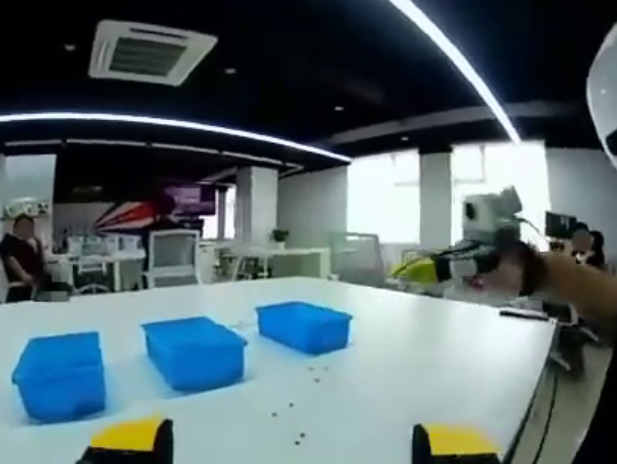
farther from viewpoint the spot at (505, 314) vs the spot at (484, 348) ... spot at (505, 314)
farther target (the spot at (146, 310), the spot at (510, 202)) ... spot at (146, 310)
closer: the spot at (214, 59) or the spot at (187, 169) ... spot at (214, 59)
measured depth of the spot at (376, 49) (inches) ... 99.2
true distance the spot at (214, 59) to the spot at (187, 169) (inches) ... 109.1
